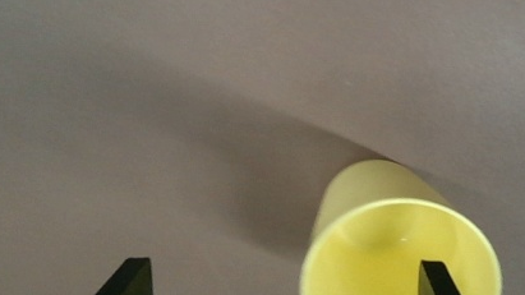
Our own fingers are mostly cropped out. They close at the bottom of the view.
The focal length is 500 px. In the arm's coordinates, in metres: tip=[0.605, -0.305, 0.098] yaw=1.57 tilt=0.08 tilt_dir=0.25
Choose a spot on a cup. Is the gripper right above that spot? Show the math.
Cup: pixel (383, 221)
Spot straight below the gripper: (293, 190)
Error right in the picture ≈ 0.049 m
Error up in the picture ≈ -0.017 m
Picture right, in the arm's axes = (cos(yaw), sin(yaw)) = (cos(1.57), sin(1.57)) = (0.001, 1.000)
Picture up, in the arm's axes = (-sin(yaw), cos(yaw)) = (-1.000, 0.001)
Move = error right × picture right + error up × picture up = 0.049 × (0.001, 1.000) + (-0.017) × (-1.000, 0.001) = (0.017, 0.049) m
Goal = tip + move = (0.605, -0.305) + (0.017, 0.049) = (0.622, -0.256) m
Length of the move = √(0.017² + 0.049²) = 0.052 m
Lined up (within 0.02 m)? 0.052 ≥ 0.02, so no
